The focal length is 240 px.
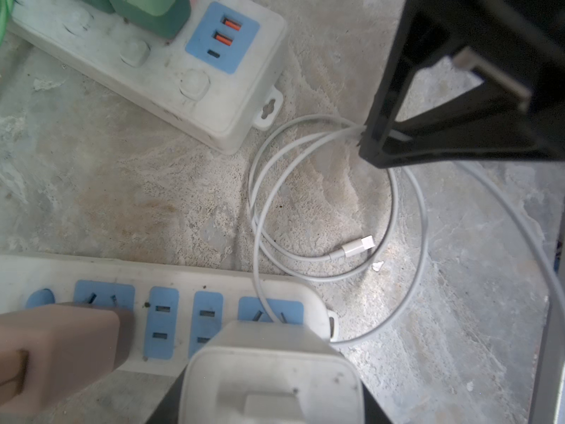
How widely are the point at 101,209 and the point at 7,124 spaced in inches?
3.59

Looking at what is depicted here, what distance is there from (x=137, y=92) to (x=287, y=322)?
0.153 metres

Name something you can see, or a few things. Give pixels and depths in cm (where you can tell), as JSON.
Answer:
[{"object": "mint green plug", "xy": [154, 15], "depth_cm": 12.6}, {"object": "dusty pink plug", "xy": [29, 352], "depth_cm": 7.3}, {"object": "white plug", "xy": [267, 363]}, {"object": "long white power strip", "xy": [172, 273], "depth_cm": 13.1}]

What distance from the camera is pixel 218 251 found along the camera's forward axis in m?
0.149

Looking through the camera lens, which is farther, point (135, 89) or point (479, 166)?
point (479, 166)

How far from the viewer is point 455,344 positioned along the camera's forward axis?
14.7 cm

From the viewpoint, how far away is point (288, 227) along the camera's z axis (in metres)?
0.153

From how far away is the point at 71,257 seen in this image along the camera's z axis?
0.134 meters

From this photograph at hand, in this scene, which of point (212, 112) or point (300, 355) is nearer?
point (300, 355)

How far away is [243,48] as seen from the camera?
13.6cm

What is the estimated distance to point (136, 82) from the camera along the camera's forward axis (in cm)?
13.8

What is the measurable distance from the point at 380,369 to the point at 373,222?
3.25 inches

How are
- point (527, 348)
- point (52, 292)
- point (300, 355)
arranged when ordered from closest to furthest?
point (300, 355) → point (52, 292) → point (527, 348)

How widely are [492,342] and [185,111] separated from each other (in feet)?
0.726

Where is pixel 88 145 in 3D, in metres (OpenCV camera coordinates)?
(-0.133, -0.042, 0.155)

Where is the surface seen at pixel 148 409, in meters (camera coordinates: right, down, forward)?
(-0.081, 0.111, 0.133)

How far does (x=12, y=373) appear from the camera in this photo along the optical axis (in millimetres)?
68

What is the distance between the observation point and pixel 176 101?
5.27 inches
